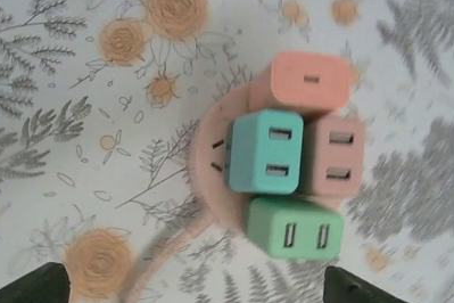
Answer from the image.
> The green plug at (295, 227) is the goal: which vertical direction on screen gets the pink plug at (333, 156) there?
down
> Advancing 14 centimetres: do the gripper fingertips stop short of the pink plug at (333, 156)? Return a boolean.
False
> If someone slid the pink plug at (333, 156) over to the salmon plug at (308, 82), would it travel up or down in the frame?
up
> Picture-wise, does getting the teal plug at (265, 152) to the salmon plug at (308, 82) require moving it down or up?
up
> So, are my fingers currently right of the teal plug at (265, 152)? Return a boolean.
False
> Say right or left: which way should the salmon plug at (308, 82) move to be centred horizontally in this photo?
left
